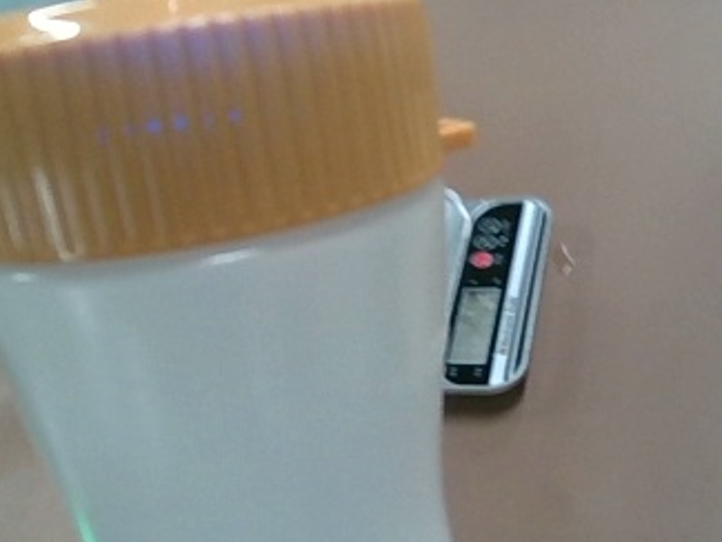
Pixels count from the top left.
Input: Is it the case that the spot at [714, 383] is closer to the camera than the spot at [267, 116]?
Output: no
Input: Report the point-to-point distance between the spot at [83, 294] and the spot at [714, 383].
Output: 421 millimetres or so.
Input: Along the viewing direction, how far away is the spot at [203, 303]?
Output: It's about 75 millimetres away.
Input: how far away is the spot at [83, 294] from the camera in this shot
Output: Close to 74 millimetres.
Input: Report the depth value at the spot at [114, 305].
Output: I'd say 75 millimetres.
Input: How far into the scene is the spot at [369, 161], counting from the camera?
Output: Roughly 78 millimetres.
